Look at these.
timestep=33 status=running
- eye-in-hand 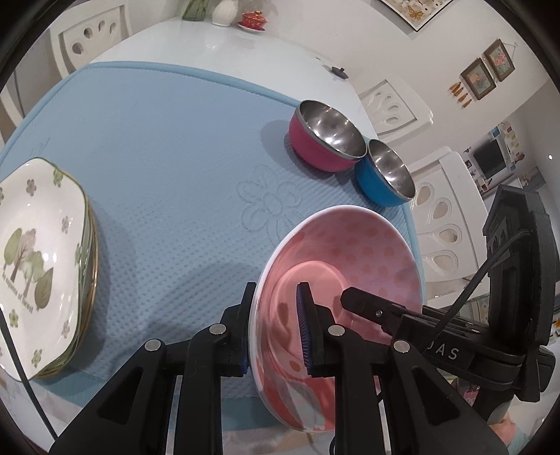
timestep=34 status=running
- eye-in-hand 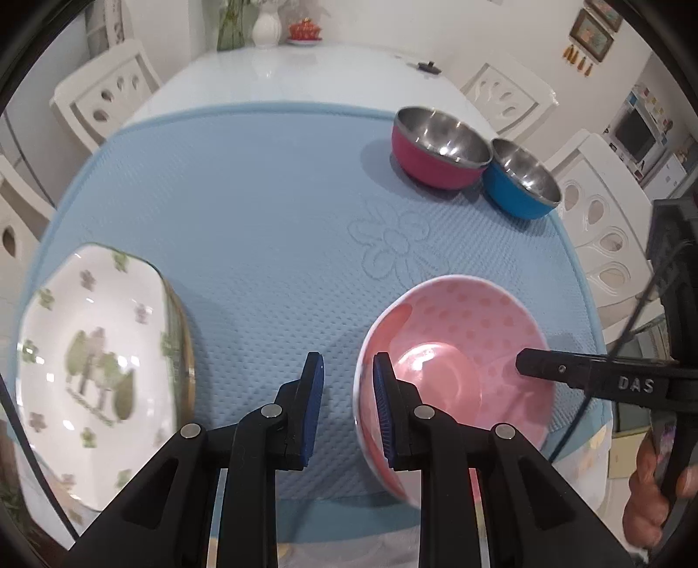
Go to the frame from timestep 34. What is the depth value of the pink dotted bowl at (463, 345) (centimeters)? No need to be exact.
18cm
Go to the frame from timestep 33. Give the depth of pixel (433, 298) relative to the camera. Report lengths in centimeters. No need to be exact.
37cm
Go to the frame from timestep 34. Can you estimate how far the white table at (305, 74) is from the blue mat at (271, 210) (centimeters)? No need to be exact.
43cm
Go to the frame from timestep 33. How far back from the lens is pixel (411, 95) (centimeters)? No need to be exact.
52cm
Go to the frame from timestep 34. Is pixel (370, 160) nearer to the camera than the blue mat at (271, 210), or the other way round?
the blue mat at (271, 210)
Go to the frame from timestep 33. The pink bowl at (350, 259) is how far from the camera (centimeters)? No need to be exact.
17cm
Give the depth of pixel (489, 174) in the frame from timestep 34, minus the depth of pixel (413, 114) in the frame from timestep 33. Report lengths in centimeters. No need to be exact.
-25cm
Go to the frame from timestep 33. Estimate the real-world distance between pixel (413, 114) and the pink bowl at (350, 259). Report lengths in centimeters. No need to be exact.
65cm
